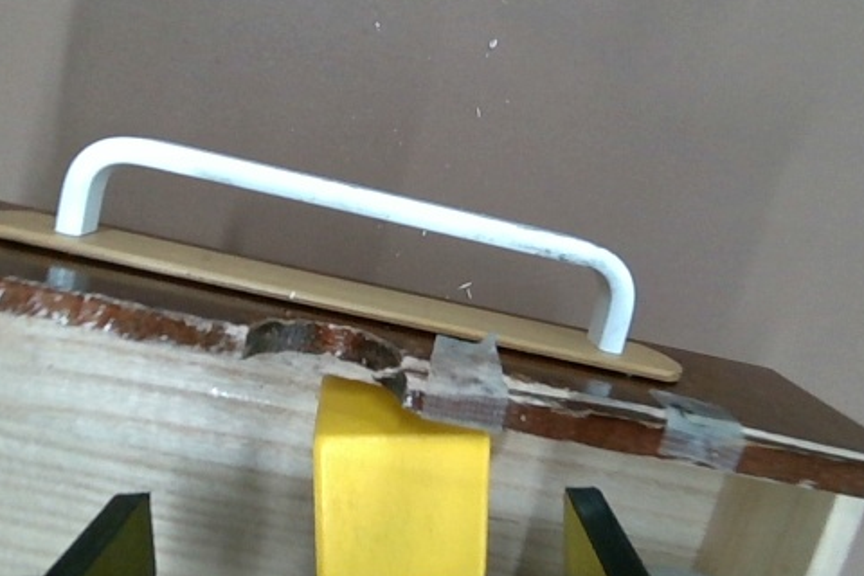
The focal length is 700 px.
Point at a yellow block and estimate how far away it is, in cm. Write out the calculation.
Location: (398, 479)
Endpoints: (315, 484), (486, 484)
Size in the image = 486 - 315 = 171 px
Real size ≈ 4.7 cm
Distance from the camera = focal length · real size / size in the image = 700 · 4.7 / 171 = 19.2 cm
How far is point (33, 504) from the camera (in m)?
0.238
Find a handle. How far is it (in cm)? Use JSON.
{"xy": [83, 188], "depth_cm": 18.9}
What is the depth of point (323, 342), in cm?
18.1
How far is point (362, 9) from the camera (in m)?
0.323
